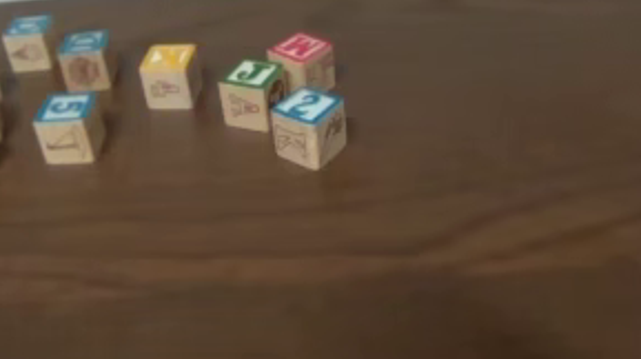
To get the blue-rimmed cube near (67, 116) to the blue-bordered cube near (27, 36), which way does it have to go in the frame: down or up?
up
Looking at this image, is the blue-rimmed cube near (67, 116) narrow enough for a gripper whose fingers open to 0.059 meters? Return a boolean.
true
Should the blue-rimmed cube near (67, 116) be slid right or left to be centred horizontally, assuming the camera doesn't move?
right
